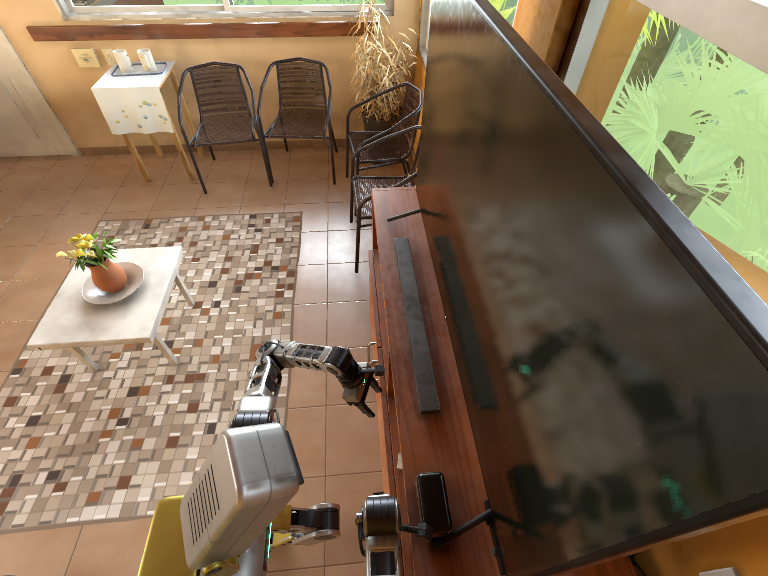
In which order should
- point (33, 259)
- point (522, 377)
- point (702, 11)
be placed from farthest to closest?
point (33, 259), point (702, 11), point (522, 377)

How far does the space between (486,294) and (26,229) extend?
3.464m

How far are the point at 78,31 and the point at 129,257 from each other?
1914 mm

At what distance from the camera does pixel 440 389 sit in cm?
100.6

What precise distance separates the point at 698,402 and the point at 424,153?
3.514ft

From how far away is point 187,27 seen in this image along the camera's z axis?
2782 mm

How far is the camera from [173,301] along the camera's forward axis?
238.7cm

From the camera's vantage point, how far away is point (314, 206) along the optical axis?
3.012m

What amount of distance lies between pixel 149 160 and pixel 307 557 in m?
3.319

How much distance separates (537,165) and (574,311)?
0.613ft

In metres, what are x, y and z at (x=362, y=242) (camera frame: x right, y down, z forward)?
(-0.150, -0.317, 2.755)

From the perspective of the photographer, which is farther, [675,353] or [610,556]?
[610,556]

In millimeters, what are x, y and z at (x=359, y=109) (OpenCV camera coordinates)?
(-208, -1515, 3354)

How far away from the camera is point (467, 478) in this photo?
86.8 centimetres

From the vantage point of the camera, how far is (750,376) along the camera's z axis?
0.764ft

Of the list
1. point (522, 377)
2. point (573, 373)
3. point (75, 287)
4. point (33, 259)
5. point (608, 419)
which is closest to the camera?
point (608, 419)

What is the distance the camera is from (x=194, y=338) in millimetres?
2217

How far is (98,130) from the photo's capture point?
10.820 feet

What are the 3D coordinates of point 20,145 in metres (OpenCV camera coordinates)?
(-3.069, -1.203, 3.336)

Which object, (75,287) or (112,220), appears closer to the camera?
(75,287)

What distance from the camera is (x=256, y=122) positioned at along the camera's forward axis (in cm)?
278.8

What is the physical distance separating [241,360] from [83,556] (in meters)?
0.971

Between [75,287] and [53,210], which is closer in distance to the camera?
[75,287]
